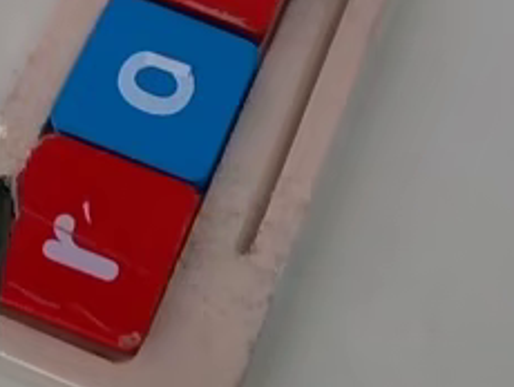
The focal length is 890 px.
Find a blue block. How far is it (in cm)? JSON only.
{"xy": [157, 86], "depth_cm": 16.3}
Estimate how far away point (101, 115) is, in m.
0.159
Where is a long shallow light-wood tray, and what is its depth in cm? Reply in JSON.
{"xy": [182, 376], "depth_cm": 15.0}
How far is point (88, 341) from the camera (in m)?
0.146
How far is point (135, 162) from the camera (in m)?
0.157
